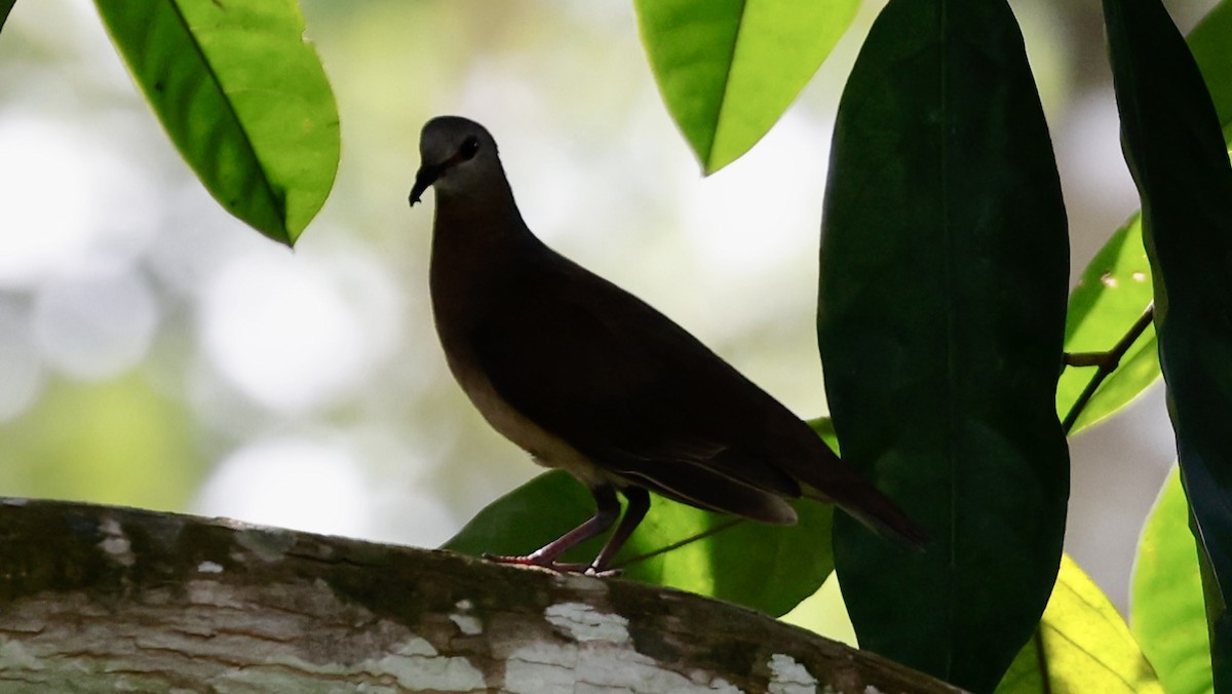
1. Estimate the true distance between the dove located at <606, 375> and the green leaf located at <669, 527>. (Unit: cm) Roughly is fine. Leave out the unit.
7
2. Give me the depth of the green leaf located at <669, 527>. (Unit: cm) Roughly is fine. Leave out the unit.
94
